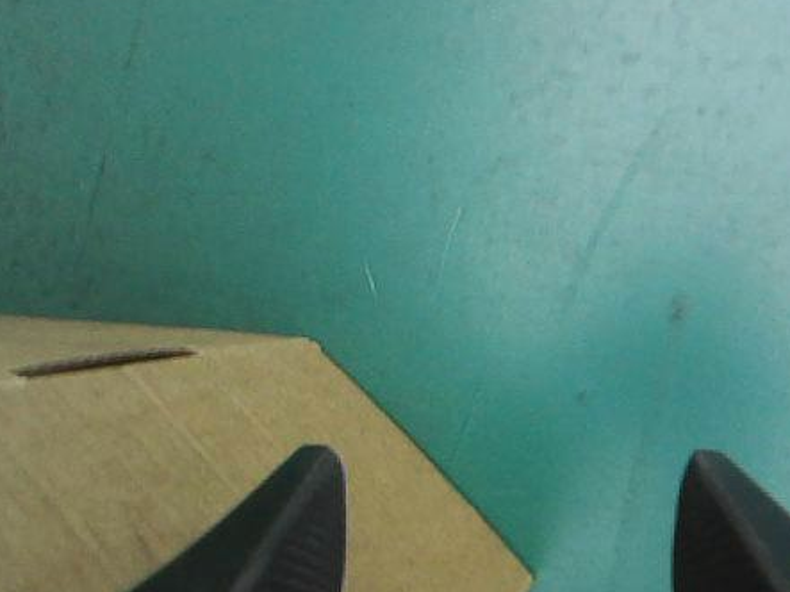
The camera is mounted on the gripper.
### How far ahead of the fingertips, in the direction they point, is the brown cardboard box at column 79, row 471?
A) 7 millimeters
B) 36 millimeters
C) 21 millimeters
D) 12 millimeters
B)

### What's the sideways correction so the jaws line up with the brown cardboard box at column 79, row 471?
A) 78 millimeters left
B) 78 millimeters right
A)

